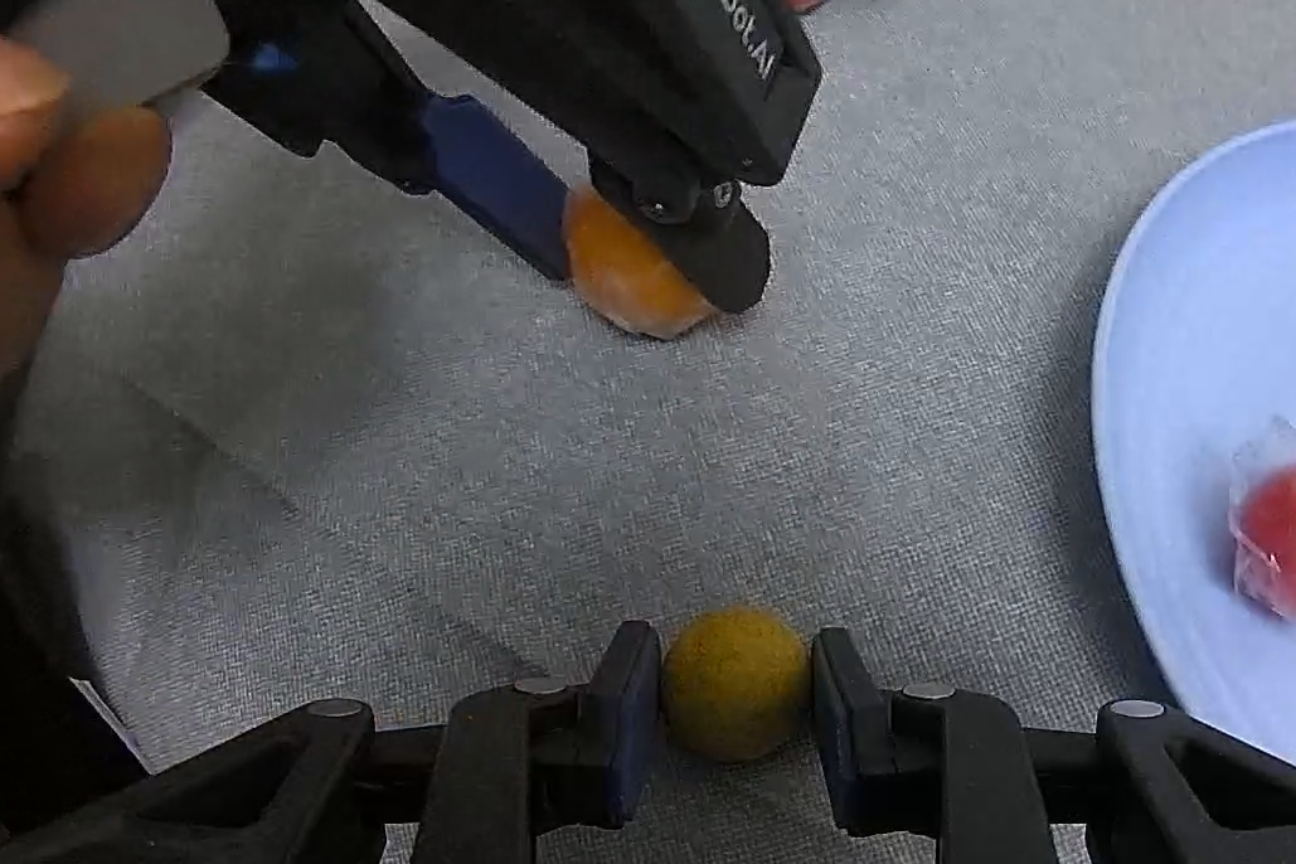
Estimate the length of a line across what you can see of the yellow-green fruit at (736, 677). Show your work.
Real size ≈ 2.3 cm
Opposite edges: (736, 605), (736, 765)
Size in pixels = 765 - 605 = 160 px
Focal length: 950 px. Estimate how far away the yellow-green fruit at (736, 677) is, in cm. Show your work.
Distance from the camera = focal length · real size / size in pixels = 950 · 2.3 / 160 = 13.7 cm
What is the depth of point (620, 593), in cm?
18.3
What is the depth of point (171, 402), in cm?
22.8
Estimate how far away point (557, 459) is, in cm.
20.1
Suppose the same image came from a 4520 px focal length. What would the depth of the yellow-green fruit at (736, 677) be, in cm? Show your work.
Distance from the camera = focal length · real size / size in pixels = 4520 · 2.3 / 160 = 65.0 cm
